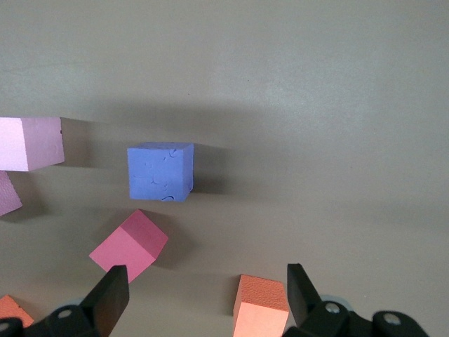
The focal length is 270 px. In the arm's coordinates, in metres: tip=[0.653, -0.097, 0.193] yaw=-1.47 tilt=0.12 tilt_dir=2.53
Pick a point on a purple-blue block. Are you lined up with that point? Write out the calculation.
Purple-blue block: at (159, 166)
Where the gripper would land: (228, 183)
Error right in the picture ~ -0.071 m
Error up in the picture ~ 0.034 m
Picture right, in the arm's axes = (cos(yaw), sin(yaw)) = (cos(-1.47), sin(-1.47)) = (0.101, -0.995)
Picture up, in the arm's axes = (-sin(yaw), cos(yaw)) = (0.995, 0.101)
Move = error right * picture right + error up * picture up = -0.071 * (0.101, -0.995) + 0.034 * (0.995, 0.101) = (0.027, 0.074) m
Goal = tip + move = (0.653, -0.097) + (0.027, 0.074) = (0.680, -0.023) m
Length of the move = sqrt(0.027**2 + 0.074**2) = 0.079 m
Lined up (within 0.02 m)? 0.079 >= 0.02, so no
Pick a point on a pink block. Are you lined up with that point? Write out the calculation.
Pink block: at (135, 245)
Where the gripper would land: (228, 183)
Error right in the picture ~ -0.108 m
Error up in the picture ~ -0.061 m
Picture right, in the arm's axes = (cos(yaw), sin(yaw)) = (cos(-1.47), sin(-1.47)) = (0.101, -0.995)
Picture up, in the arm's axes = (-sin(yaw), cos(yaw)) = (0.995, 0.101)
Move = error right * picture right + error up * picture up = -0.108 * (0.101, -0.995) + (-0.061) * (0.995, 0.101) = (-0.072, 0.101) m
Goal = tip + move = (0.653, -0.097) + (-0.072, 0.101) = (0.581, 0.004) m
Length of the move = sqrt((-0.072)**2 + 0.101**2) = 0.124 m
Lined up (within 0.02 m)? 0.124 >= 0.02, so no
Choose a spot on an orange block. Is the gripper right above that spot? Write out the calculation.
Orange block: at (261, 308)
Where the gripper would land: (228, 183)
Error right in the picture ~ 0.043 m
Error up in the picture ~ -0.142 m
Picture right, in the arm's axes = (cos(yaw), sin(yaw)) = (cos(-1.47), sin(-1.47)) = (0.101, -0.995)
Picture up, in the arm's axes = (-sin(yaw), cos(yaw)) = (0.995, 0.101)
Move = error right * picture right + error up * picture up = 0.043 * (0.101, -0.995) + (-0.142) * (0.995, 0.101) = (-0.137, -0.057) m
Goal = tip + move = (0.653, -0.097) + (-0.137, -0.057) = (0.516, -0.154) m
Length of the move = sqrt((-0.137)**2 + (-0.057)**2) = 0.148 m
Lined up (within 0.02 m)? 0.148 >= 0.02, so no
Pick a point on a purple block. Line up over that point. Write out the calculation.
Purple block: at (10, 200)
Where the gripper would land: (228, 183)
Error right in the picture ~ -0.296 m
Error up in the picture ~ -0.021 m
Picture right, in the arm's axes = (cos(yaw), sin(yaw)) = (cos(-1.47), sin(-1.47)) = (0.101, -0.995)
Picture up, in the arm's axes = (-sin(yaw), cos(yaw)) = (0.995, 0.101)
Move = error right * picture right + error up * picture up = -0.296 * (0.101, -0.995) + (-0.021) * (0.995, 0.101) = (-0.051, 0.292) m
Goal = tip + move = (0.653, -0.097) + (-0.051, 0.292) = (0.602, 0.195) m
Length of the move = sqrt((-0.051)**2 + 0.292**2) = 0.296 m
Lined up to begin with (within 0.02 m)? 0.296 >= 0.02, so no
